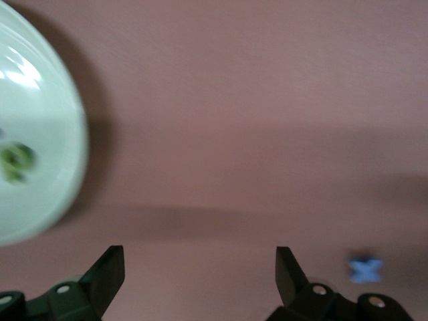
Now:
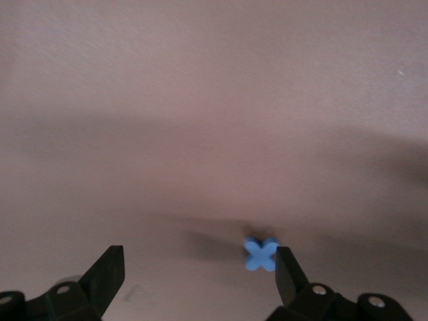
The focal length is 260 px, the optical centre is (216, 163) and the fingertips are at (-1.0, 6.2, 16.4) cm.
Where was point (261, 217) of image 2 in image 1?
[364, 241]
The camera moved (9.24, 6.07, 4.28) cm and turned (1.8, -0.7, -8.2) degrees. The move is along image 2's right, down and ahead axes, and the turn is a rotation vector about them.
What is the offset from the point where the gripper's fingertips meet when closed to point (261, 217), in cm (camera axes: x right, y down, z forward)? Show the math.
Same point in image 1: (364, 241)
Lens distortion: small
Without the rotation = (364, 241) rotated by (-1.8, 0.7, 8.2) degrees = (356, 272)
Shift in x = 356 - 261 = 95 px
Pixels from centre = 356 - 216 = 140 px
Depth = (focal length * move right - pixels from centre * move ahead) / shift = (260 * 9.24 - 140 * 4.28) / 95 = (2402.4 - 599.2) / 95 = 1803.2 / 95 = 19.0 cm
Right of the camera = (x - centre x) * depth / focal length = (261 - 216) * 19.0 / 260 = 3.3 cm
Down from the camera = (y - centre y) * depth / focal length = (217 - 163) * 19.0 / 260 = 3.9 cm
Offset = (right, down, depth) - fingertips = (3.3, 3.9, 19.0) - (-1.0, 6.2, 16.4) = (4.3, -2.3, 2.6) cm
Is that point where the fingertips would close? no
